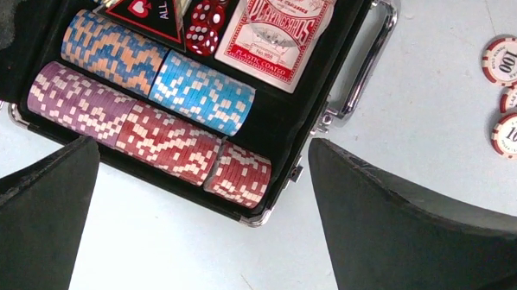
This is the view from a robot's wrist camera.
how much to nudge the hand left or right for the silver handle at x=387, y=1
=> Just about 13.6 cm right.
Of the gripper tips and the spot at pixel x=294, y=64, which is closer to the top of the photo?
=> The spot at pixel x=294, y=64 is closer to the top edge than the gripper tips.
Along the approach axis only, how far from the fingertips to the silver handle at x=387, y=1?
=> Roughly 14.7 cm ahead of the tips.
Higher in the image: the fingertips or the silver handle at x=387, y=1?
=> The silver handle at x=387, y=1 is higher in the image.
